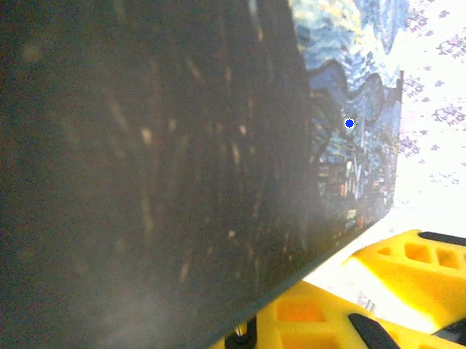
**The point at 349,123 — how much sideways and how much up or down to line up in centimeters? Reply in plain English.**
Move 2.8 centimeters right and 5.2 centimeters up.

